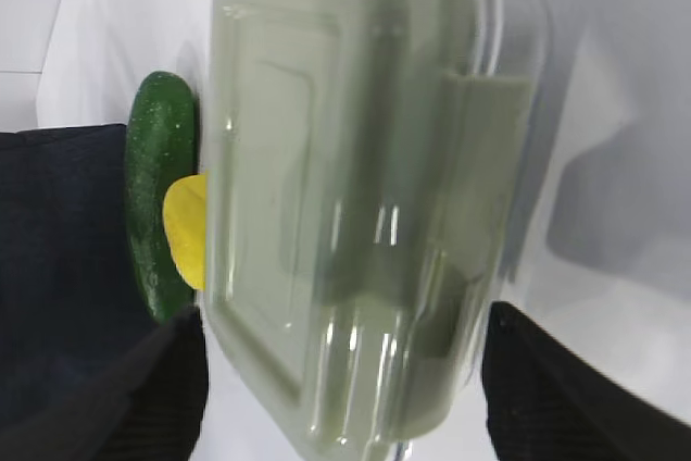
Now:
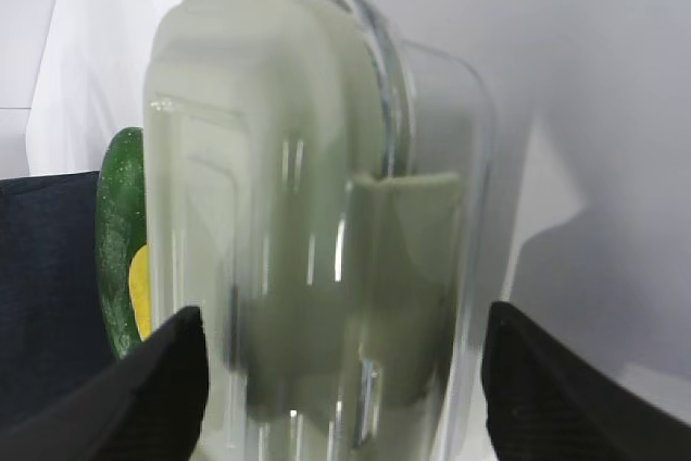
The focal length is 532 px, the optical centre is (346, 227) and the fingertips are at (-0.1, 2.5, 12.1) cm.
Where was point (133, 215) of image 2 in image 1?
[161, 156]
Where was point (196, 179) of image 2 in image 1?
[267, 84]
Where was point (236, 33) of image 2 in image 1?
out of view
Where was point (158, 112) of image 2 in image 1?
[228, 18]
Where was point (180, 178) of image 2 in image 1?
[249, 85]
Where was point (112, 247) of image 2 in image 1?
[141, 187]
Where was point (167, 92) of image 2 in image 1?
out of view
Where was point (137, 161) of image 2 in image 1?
[167, 102]
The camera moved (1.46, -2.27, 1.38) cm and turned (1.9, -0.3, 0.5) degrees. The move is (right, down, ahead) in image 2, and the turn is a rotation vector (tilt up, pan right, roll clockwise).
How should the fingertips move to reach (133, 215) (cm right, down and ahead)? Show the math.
Match in image 1: (161, 156)
Lens distortion: small
Without the rotation = (161, 156) rotated by (-1.9, 0.3, -0.5) degrees = (164, 176)
Disparity in y = 176 - 215 = -39 px
Pixels from centre = 176 - 227 = -51 px
Depth = (focal length * move down - pixels from centre * move ahead) / disparity = (532 * (-2.27) - (-51) * 1.38) / (-39) = (-1207.64 - (-70.38)) / (-39) = -1137.26 / (-39) = 29.2 cm
Right of the camera = (x - centre x) * depth / focal length = (133 - 346) * 29.2 / 532 = -11.7 cm
Down from the camera = (y - centre y) * depth / focal length = (215 - 227) * 29.2 / 532 = -0.7 cm
From the fingertips = (right, down, depth) - fingertips = (-11.7, -0.7, 29.2) - (-0.1, 2.5, 12.1) = (-11.6, -3.2, 17.1) cm
Would the fingertips close on that exact spot? no
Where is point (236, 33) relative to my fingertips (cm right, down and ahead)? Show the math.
Match in image 1: out of view, so can't triangulate
Estimated depth ~ 10.4 cm
Right of the camera = (x - centre x) * depth / focal length = (236 - 346) * 10.4 / 532 = -2.2 cm
Down from the camera = (y - centre y) * depth / focal length = (33 - 227) * 10.4 / 532 = -3.8 cm
From the fingertips = (right, down, depth) - fingertips = (-2.2, -3.8, 10.4) - (-0.1, 2.5, 12.1) = (-2.1, -6.3, -1.7) cm
Would the fingertips close on that exact spot? no
